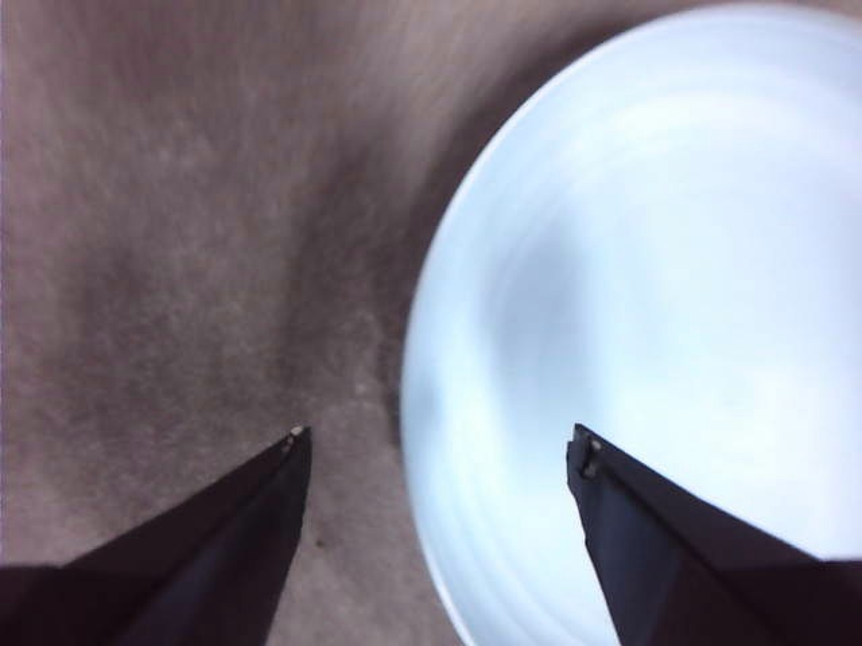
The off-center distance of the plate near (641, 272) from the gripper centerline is 56mm to the right.
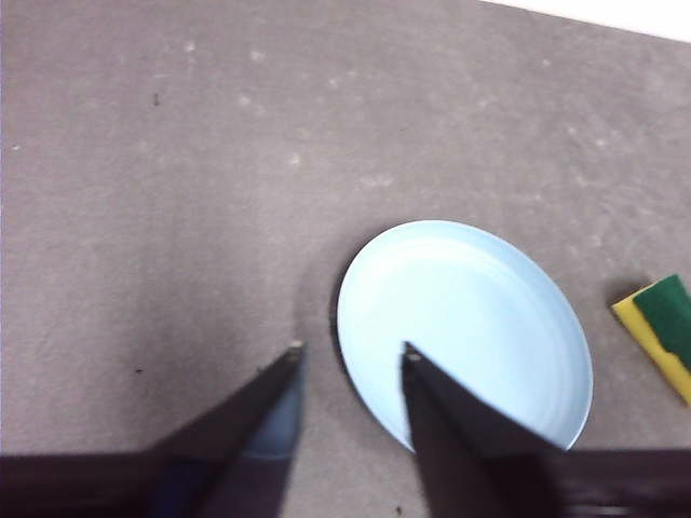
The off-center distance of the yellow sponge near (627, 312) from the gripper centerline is 244mm to the right.
